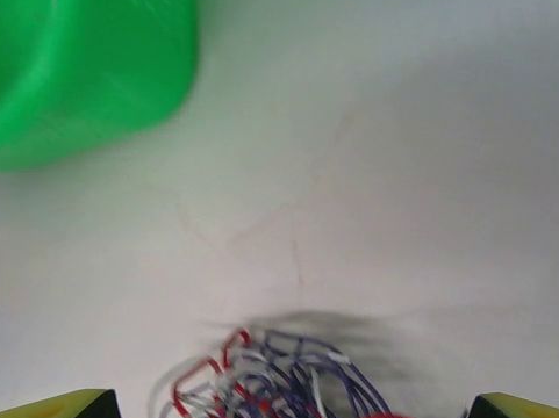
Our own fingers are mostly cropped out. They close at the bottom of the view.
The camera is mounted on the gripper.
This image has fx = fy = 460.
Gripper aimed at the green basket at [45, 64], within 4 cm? No
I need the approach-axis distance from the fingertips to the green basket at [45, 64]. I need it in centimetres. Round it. 10
